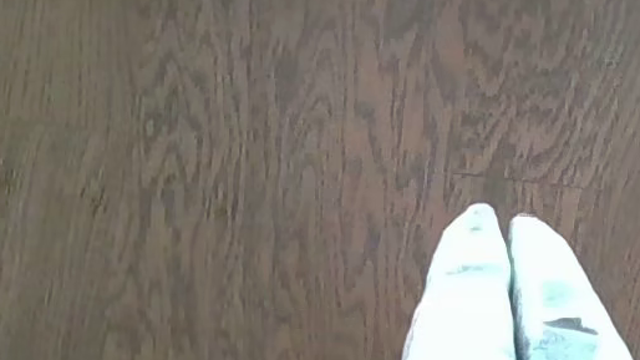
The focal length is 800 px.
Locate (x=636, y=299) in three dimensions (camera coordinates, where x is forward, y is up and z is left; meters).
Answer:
(0.615, -0.095, -0.255)

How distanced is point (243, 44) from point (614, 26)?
303 mm

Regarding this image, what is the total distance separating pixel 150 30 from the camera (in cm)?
69.4

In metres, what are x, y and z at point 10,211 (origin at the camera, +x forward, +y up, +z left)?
(0.678, -0.028, 0.243)

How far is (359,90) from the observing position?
667 mm

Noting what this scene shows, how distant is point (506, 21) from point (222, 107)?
241mm

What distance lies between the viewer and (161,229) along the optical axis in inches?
26.11

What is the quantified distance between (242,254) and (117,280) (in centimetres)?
10.0

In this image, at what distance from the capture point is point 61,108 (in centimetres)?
68.9

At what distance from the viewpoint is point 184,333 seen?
646mm

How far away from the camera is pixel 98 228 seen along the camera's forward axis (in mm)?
668

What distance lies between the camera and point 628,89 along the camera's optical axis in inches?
25.40

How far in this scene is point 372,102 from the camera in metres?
0.665

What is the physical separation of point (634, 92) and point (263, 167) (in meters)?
0.308

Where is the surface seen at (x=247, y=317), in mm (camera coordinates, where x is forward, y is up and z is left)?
(644, -110, 56)

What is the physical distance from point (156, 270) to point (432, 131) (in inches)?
9.73

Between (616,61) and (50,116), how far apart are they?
1.511 feet

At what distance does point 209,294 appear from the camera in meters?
0.650
